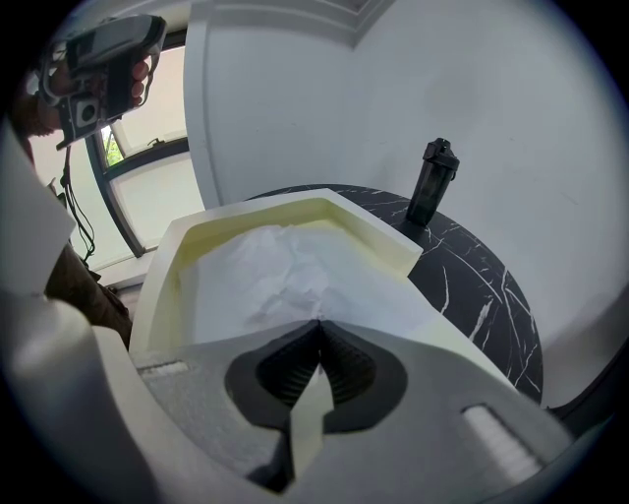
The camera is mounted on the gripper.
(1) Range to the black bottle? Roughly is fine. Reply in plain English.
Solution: In this image, the depth of the black bottle is roughly 284 mm.
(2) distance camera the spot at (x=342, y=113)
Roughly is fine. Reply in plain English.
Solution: The spot at (x=342, y=113) is at a depth of 779 mm.
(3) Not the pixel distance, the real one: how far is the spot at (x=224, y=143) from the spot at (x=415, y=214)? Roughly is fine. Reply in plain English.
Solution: The spot at (x=224, y=143) and the spot at (x=415, y=214) sit about 1018 mm from each other.
